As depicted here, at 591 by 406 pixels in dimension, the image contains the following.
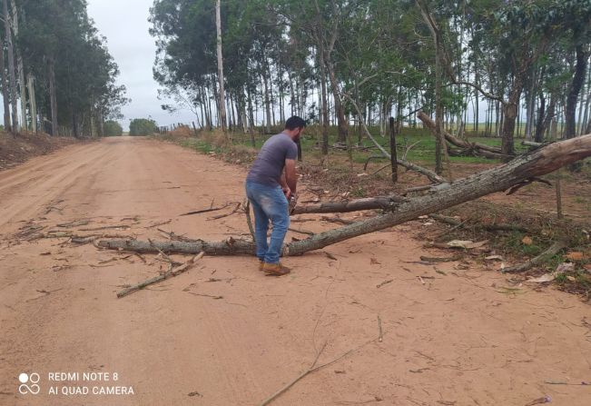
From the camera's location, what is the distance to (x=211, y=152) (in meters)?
20.6

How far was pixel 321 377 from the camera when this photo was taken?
291cm

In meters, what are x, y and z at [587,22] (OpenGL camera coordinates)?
(7.09, 4.38, -10.51)

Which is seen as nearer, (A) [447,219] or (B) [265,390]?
(B) [265,390]

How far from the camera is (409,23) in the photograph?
1634cm

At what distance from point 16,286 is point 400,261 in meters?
4.13

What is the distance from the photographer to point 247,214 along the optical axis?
559 centimetres

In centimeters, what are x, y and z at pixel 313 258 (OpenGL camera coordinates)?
(22, -68, -529)

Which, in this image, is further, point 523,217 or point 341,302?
point 523,217

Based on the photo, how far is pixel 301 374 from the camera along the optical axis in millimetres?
2938

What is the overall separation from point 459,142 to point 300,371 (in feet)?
34.3

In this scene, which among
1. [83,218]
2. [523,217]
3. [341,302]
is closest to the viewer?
[341,302]

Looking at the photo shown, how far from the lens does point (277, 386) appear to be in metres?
2.82

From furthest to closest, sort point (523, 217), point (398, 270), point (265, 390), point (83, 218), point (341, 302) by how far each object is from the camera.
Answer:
point (83, 218) > point (523, 217) > point (398, 270) > point (341, 302) > point (265, 390)

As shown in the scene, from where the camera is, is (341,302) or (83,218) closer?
(341,302)

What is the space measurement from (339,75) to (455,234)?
1534 centimetres

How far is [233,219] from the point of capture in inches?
286

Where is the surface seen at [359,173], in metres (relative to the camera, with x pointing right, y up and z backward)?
(1.69, 0.79, -11.35)

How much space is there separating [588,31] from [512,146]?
362 centimetres

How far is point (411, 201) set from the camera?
5.43m

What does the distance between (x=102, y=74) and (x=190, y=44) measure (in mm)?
17846

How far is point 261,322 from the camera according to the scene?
3.67 metres

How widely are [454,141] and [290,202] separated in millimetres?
8185
